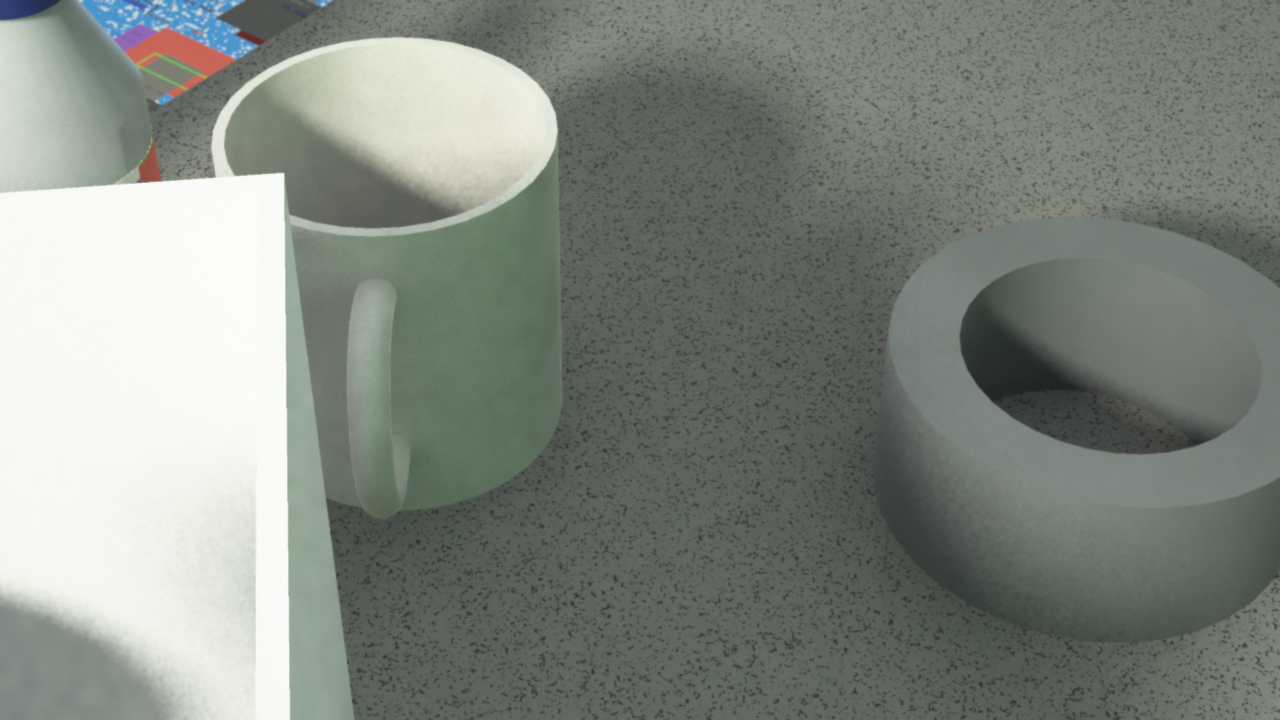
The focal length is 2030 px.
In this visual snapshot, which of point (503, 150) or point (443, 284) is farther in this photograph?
point (503, 150)

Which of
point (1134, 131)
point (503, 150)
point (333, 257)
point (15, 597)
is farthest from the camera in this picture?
point (1134, 131)

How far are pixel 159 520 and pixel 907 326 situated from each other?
0.677 feet

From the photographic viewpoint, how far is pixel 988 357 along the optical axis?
0.557m

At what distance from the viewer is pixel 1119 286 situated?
54.9 cm

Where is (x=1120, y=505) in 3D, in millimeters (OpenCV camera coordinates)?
(113, 34, 475)

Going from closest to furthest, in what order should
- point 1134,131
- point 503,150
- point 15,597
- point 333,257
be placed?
point 15,597, point 333,257, point 503,150, point 1134,131

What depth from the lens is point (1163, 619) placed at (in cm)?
50.2

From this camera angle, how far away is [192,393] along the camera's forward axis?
385mm

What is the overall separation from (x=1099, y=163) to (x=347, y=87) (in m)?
0.255

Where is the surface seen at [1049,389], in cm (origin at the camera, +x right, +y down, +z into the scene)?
(11.6, 0.8, 57.6)

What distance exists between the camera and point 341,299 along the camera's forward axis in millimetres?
490

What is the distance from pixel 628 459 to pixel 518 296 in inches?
2.64

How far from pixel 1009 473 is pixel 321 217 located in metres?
0.207

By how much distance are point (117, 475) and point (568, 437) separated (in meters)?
0.183

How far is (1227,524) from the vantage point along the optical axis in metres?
0.483

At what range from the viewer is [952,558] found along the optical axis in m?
0.511

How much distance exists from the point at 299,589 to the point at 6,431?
103 millimetres

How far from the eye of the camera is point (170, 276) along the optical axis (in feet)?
1.200

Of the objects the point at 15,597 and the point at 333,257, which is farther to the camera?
the point at 333,257

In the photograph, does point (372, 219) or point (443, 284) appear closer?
point (443, 284)

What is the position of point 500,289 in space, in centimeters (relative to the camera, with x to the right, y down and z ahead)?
(-3.5, -1.7, 50.3)

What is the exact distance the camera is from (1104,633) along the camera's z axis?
504 mm
